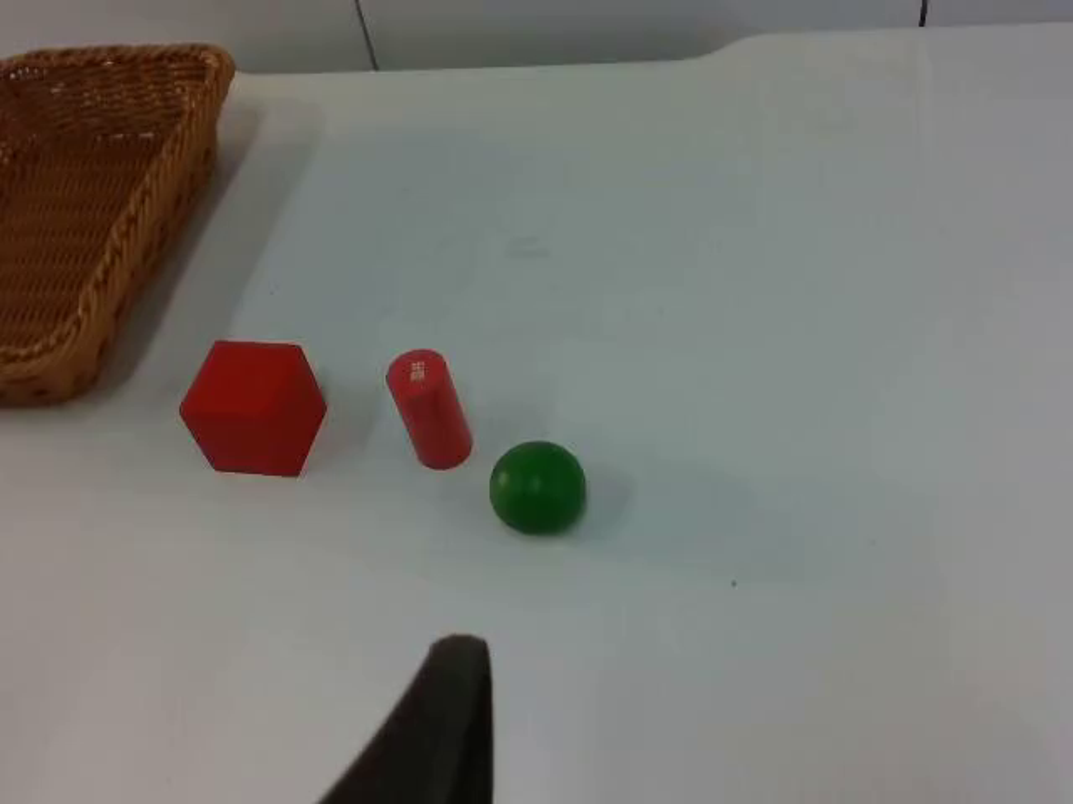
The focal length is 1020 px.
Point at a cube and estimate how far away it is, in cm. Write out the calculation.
Location: (252, 409)
Edges: (184, 402), (324, 413)
Size in pixels = √((324 − 184)² + (413 − 402)²) = 140 px
Physical size ≈ 7.2 cm
Depth = focal length × physical size ÷ size in pixels = 1020 × 7.2 ÷ 140 = 52.5 cm
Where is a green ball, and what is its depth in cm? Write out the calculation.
Location: (539, 481)
Edges: (490, 488), (584, 488)
Size in pixels = 584 − 490 = 94 px
Physical size ≈ 4.2 cm
Depth = focal length × physical size ÷ size in pixels = 1020 × 4.2 ÷ 94 = 45.6 cm
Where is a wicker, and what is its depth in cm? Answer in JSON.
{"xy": [106, 126], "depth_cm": 73.2}
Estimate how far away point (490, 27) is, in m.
0.764
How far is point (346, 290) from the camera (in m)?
0.608
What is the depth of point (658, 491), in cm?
48.2
